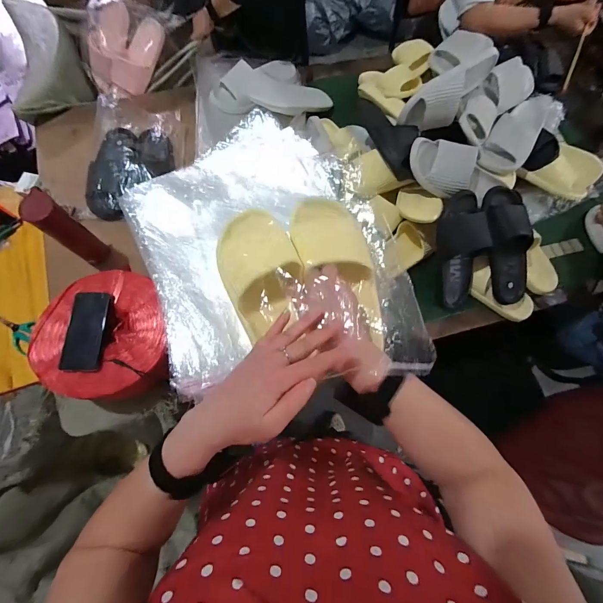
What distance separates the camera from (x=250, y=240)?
16.58 inches

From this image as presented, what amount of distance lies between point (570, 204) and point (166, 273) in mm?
1180

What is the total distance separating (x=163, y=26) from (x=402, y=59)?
78.6 cm

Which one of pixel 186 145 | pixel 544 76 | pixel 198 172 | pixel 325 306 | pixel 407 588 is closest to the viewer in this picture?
pixel 407 588

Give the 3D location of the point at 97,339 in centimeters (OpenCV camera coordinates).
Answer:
(-41.3, 7.7, 64.0)

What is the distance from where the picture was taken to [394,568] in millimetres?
231

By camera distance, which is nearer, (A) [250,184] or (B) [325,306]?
(B) [325,306]

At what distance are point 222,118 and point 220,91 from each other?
102mm

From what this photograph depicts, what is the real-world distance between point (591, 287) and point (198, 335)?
3.686ft

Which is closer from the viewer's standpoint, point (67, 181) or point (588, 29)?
point (67, 181)

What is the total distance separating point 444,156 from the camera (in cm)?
73.7

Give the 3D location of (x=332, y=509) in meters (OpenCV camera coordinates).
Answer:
(0.028, 0.192, 0.291)

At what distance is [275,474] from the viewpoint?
0.36m

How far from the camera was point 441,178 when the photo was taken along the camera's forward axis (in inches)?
29.44

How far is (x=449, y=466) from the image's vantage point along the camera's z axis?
34.5 centimetres

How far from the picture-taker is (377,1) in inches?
83.39

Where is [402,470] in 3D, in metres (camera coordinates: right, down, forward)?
(0.155, 0.259, 0.484)

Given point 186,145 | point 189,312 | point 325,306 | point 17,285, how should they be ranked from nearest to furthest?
point 325,306, point 189,312, point 17,285, point 186,145

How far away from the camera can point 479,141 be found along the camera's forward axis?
82.3 cm

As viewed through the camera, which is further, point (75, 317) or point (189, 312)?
point (75, 317)

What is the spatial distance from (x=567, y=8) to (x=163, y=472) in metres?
1.78

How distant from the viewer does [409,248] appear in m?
0.83

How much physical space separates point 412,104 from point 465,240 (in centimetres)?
34.5
